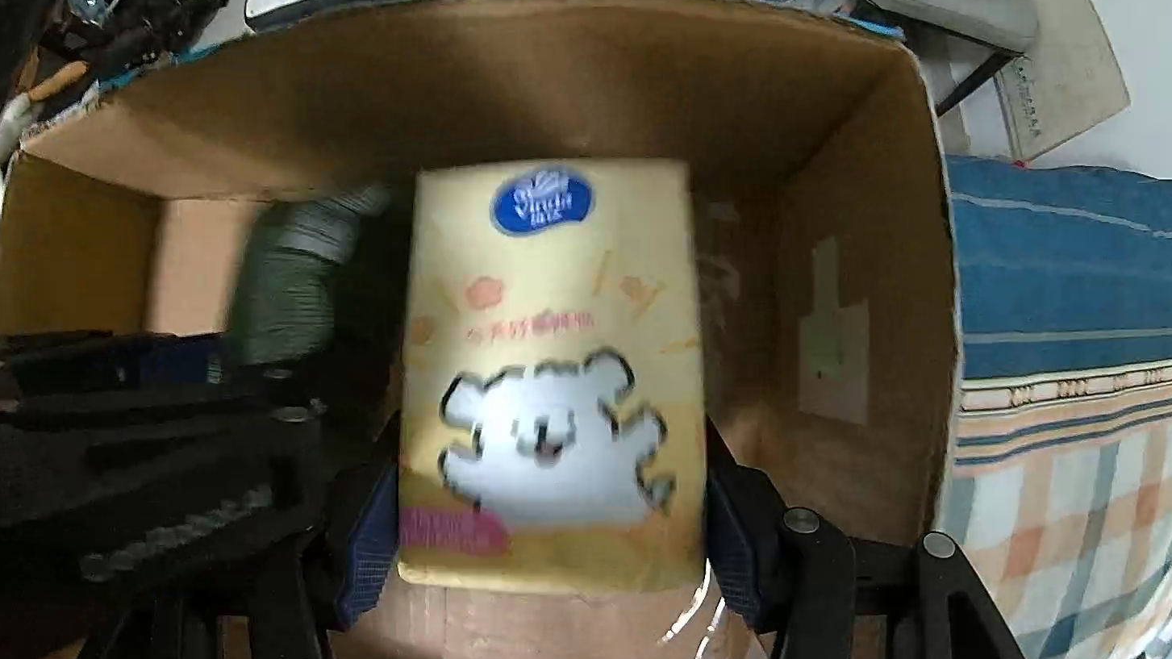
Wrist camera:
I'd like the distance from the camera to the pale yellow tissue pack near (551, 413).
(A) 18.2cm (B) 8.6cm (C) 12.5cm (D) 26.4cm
B
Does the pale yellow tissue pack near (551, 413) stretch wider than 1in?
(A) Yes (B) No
A
